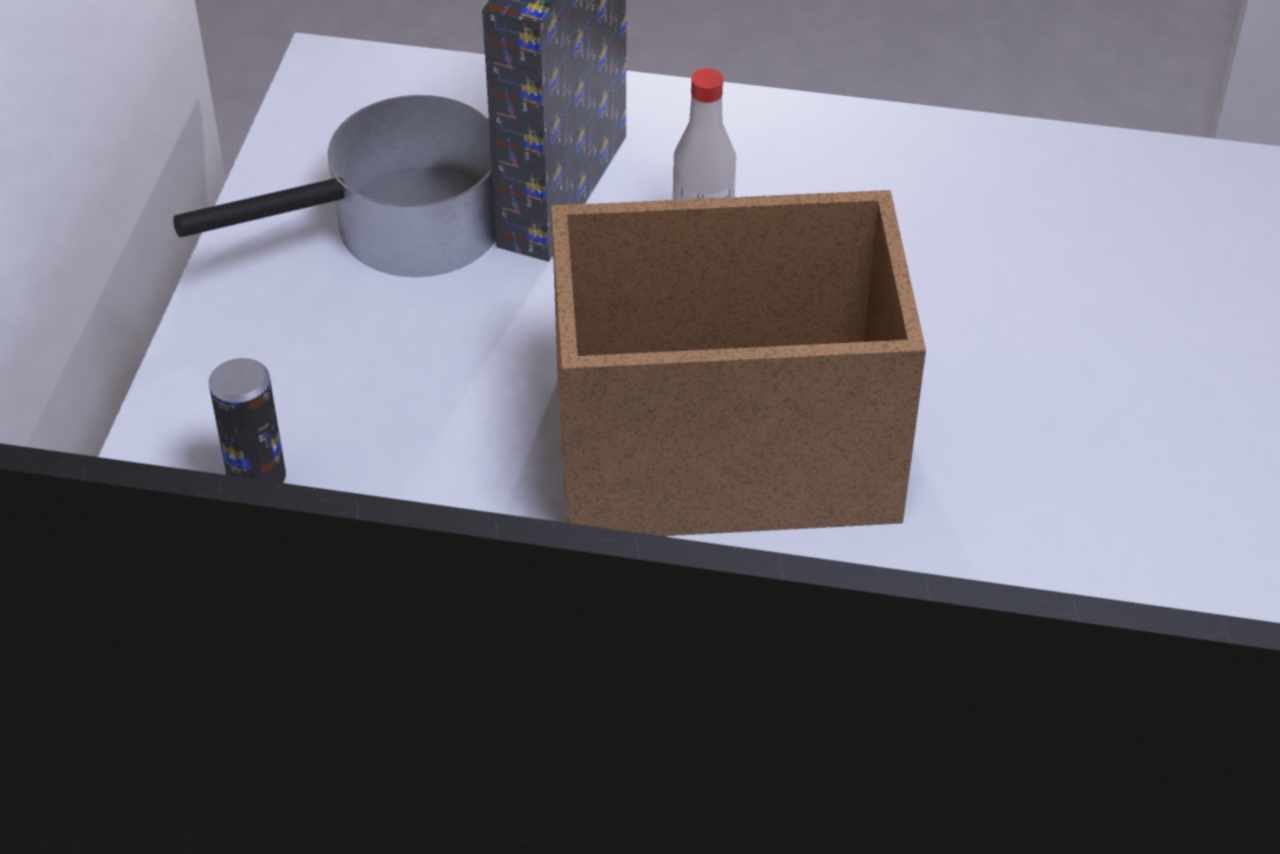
camera to the pot at column 398, row 171 distance pls
A: 149 centimetres
B: 235 centimetres
C: 370 centimetres
-> B
Looking at this photo, is the surface at column 591, row 188 or the can at column 247, row 420 farther from where the picture was taken?
A: the can at column 247, row 420
B: the surface at column 591, row 188
-> B
What's the distance from my viewpoint to the box at column 551, row 109?
A: 214 centimetres
B: 426 centimetres
C: 1696 centimetres
D: 851 centimetres
-> A
